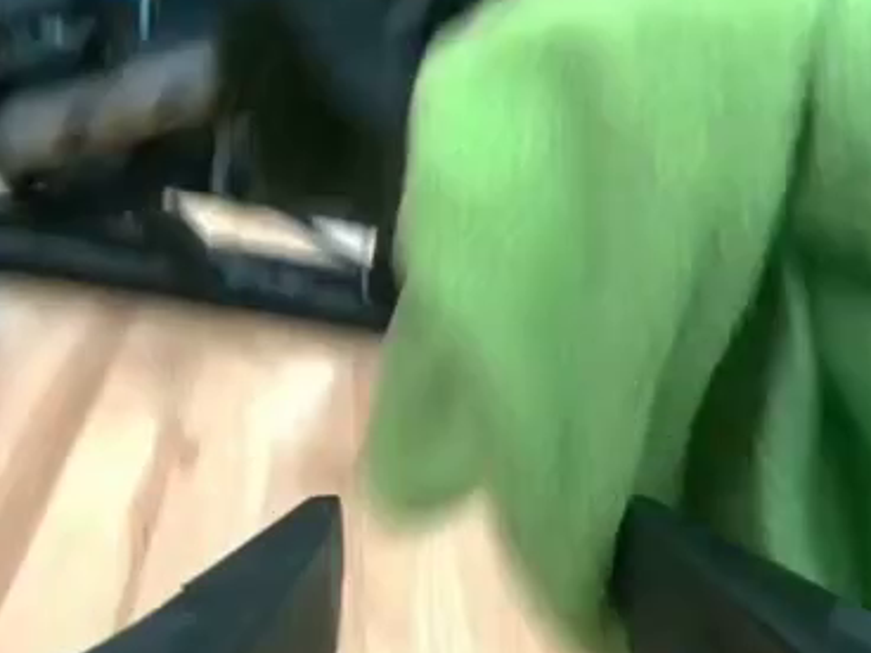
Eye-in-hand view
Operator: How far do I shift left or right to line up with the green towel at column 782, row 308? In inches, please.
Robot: 1.5 to the right
